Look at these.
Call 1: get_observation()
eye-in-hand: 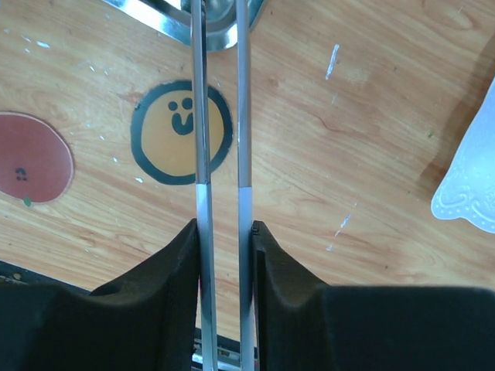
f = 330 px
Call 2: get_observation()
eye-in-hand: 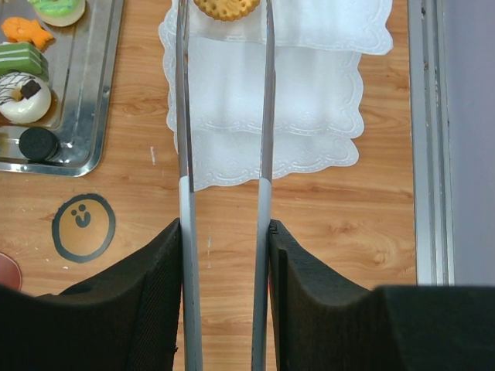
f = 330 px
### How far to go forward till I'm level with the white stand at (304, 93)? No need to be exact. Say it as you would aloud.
Eight inches.

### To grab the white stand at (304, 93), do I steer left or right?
Right.

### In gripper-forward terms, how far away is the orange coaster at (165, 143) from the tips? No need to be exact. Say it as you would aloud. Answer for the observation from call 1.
Five inches.

